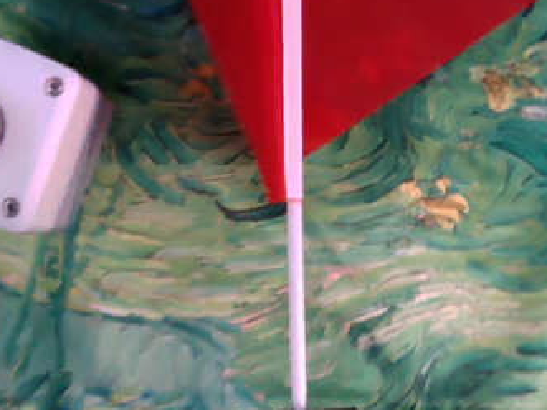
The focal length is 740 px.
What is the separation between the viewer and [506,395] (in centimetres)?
38.2

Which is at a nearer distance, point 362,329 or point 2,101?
point 2,101

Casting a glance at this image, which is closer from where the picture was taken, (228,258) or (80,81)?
(80,81)

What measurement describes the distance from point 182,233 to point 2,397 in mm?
123

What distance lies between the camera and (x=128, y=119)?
383 mm

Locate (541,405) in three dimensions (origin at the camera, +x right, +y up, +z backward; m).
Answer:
(0.140, -0.105, -0.382)

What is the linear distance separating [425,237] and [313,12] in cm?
12.7

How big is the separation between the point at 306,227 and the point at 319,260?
0.060ft

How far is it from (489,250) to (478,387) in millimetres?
72

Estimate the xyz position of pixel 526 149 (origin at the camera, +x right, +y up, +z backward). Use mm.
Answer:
(132, 29, -386)

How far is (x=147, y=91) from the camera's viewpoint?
1.256ft

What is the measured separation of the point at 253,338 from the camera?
1.258 feet

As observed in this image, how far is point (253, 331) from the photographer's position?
0.383 meters

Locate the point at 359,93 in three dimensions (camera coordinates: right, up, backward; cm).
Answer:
(4.2, 5.4, -36.5)

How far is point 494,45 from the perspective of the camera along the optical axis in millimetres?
387

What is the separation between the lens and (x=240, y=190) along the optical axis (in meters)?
0.383

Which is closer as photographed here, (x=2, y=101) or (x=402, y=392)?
(x=2, y=101)

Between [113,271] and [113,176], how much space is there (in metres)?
0.049

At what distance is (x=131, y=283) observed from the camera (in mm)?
383

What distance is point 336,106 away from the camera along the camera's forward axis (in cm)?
36.3
